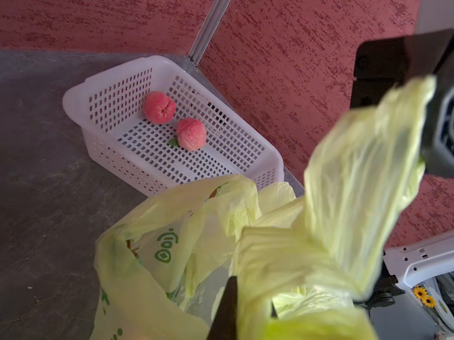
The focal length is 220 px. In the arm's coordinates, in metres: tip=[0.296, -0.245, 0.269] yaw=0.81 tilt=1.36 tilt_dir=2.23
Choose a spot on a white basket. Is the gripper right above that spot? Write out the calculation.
White basket: pixel (236, 139)
Where the gripper would land: below the picture
Error right in the picture ≈ 0.102 m
Error up in the picture ≈ 0.386 m
Picture right, in the arm's axes = (cos(yaw), sin(yaw)) = (cos(0.81), sin(0.81)) = (0.689, 0.724)
Picture up, in the arm's axes = (-sin(yaw), cos(yaw)) = (-0.724, 0.689)
Move = error right × picture right + error up × picture up = 0.102 × (0.689, 0.724) + 0.386 × (-0.724, 0.689) = (-0.209, 0.340) m
Target = tip + move = (0.296, -0.245) + (-0.209, 0.340) = (0.087, 0.095) m
Length of the move = √((-0.209)² + 0.340²) = 0.399 m
Lined up (within 0.02 m)? 0.399 ≥ 0.02, so no
